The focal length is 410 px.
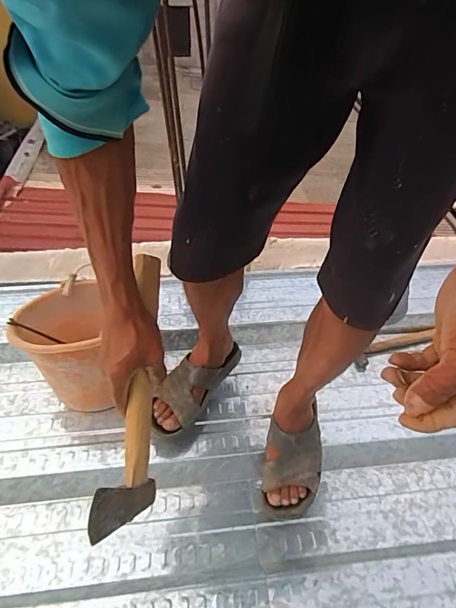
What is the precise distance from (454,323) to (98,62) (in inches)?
13.01

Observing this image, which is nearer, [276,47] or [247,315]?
[276,47]

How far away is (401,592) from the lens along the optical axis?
0.657m

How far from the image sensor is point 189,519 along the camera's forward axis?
0.775 meters

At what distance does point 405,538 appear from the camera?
762mm

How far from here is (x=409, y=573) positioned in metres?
0.673

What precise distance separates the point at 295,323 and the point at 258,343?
10.9cm

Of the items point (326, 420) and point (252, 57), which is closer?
point (252, 57)

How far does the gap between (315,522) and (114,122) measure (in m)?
0.752

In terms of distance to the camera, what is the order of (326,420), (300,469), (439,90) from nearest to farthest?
(439,90)
(300,469)
(326,420)

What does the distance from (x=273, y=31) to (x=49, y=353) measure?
612mm

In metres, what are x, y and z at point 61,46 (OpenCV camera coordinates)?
(-0.126, -0.195, 0.310)

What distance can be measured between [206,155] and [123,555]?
0.692 metres

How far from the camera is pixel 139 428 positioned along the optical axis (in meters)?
0.531

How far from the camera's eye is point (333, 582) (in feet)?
2.176

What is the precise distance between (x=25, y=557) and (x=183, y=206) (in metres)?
0.688

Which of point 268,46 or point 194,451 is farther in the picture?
point 194,451

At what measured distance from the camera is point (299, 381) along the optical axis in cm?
72.1

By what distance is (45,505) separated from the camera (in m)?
0.797

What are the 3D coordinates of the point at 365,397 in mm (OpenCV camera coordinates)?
(302, 206, 900)

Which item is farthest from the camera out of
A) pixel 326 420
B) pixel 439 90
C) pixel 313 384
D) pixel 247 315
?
pixel 247 315

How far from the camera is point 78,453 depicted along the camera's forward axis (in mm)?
813

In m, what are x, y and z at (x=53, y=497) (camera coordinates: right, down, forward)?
(-0.335, 0.373, 0.807)
